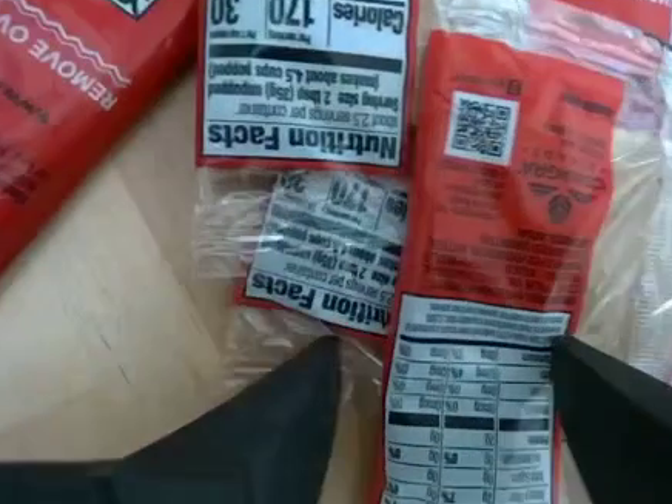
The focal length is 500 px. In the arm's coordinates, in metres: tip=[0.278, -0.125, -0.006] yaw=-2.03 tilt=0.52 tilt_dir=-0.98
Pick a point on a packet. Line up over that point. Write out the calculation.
Packet: pixel (45, 63)
Where the gripper would land: (451, 354)
Error right in the picture ~ -0.078 m
Error up in the picture ~ 0.052 m
Picture right, in the arm's axes = (cos(yaw), sin(yaw)) = (cos(-2.03), sin(-2.03)) = (-0.443, -0.896)
Picture up, in the arm's axes = (-sin(yaw), cos(yaw)) = (0.896, -0.443)
Move = error right * picture right + error up * picture up = -0.078 * (-0.443, -0.896) + 0.052 * (0.896, -0.443) = (0.081, 0.047) m
New position = tip + move = (0.278, -0.125) + (0.081, 0.047) = (0.359, -0.078) m
Length of the move = sqrt(0.081**2 + 0.047**2) = 0.094 m
Already lined up (within 0.02 m)? 0.094 >= 0.02, so no
